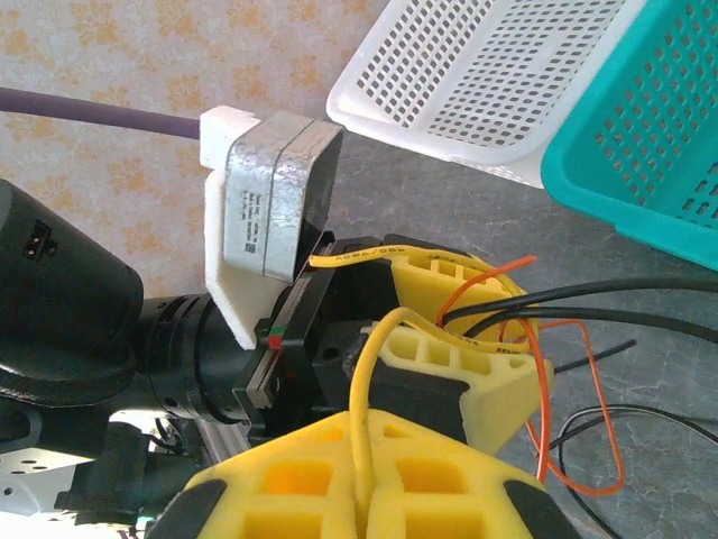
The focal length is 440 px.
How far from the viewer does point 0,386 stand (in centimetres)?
16.4

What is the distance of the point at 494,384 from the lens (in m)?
0.130

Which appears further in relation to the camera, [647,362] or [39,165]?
[39,165]

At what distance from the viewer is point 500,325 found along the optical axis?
17.5 centimetres

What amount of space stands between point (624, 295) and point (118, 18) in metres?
0.628

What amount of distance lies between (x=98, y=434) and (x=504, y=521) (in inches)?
8.43

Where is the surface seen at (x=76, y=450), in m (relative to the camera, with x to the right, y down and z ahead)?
(-0.130, 0.084, 0.197)

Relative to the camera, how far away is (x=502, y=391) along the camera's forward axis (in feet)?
0.430

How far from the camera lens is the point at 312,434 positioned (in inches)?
3.08

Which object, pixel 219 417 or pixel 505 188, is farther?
pixel 505 188

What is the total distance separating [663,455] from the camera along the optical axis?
0.256 metres

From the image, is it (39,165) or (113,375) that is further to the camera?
(39,165)

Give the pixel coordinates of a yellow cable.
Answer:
(361, 371)

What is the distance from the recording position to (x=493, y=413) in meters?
0.131

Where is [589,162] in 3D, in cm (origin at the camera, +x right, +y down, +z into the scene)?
(13.9, -6.3, 26.7)

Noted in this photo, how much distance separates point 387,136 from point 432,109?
0.510ft

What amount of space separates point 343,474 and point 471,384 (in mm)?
72

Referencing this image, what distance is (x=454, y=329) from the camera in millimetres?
179
